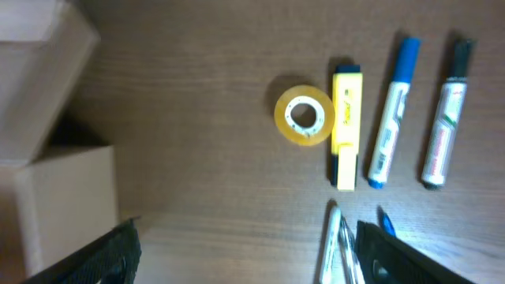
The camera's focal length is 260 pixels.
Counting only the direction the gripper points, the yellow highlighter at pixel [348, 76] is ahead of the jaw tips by 16.5cm.
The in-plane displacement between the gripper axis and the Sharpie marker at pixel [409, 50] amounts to 14.0cm right and 5.1cm up.
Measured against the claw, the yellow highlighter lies right.
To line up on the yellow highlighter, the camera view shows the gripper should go up.
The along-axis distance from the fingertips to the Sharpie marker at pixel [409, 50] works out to 16.8cm.
